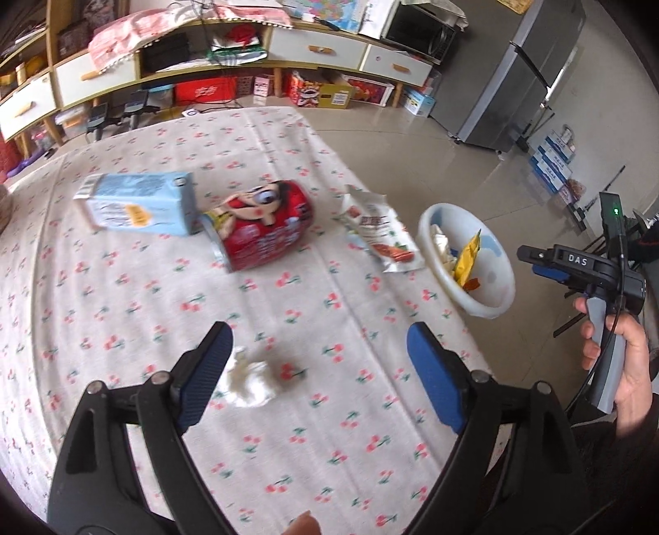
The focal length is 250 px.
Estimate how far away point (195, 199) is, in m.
0.20
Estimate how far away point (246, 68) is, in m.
0.89
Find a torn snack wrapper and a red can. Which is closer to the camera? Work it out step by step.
Torn snack wrapper: pixel (380, 230), depth ≈ 26.8 cm
Red can: pixel (263, 229), depth ≈ 18.1 cm
Depths: 18.1 < 26.8
Answer: red can
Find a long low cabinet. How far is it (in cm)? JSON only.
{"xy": [312, 49], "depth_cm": 84.0}
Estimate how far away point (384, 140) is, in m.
1.05
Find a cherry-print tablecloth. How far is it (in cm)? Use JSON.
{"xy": [123, 329], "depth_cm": 15.1}
